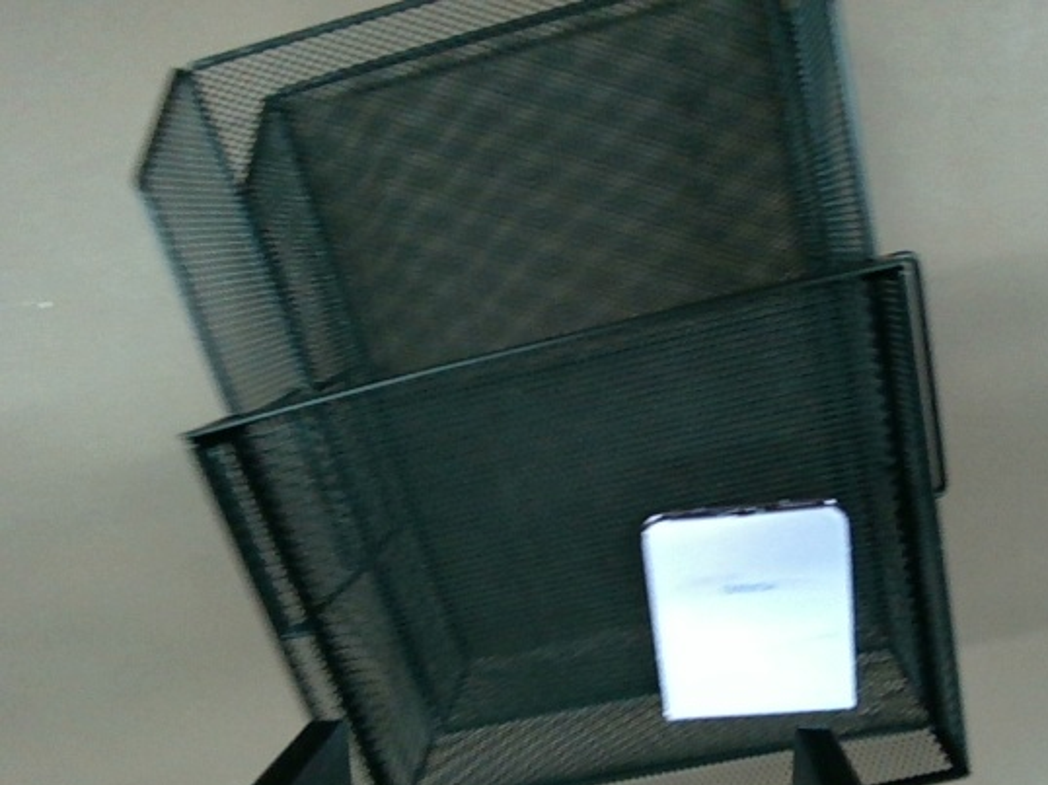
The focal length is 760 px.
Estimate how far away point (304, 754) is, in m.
0.133
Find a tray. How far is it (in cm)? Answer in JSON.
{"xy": [351, 587], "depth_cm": 34.3}
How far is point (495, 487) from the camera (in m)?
0.418
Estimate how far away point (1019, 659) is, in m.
0.447
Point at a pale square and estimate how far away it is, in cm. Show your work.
Location: (750, 612)
Edge pixels: (649, 620), (855, 609)
Span in pixels = sqrt((855 - 649)^2 + (620 - 609)^2) = 206 px
Actual span ≈ 7.7 cm
Distance = focal length * actual span / span in pixels = 760 * 7.7 / 206 = 28.4 cm
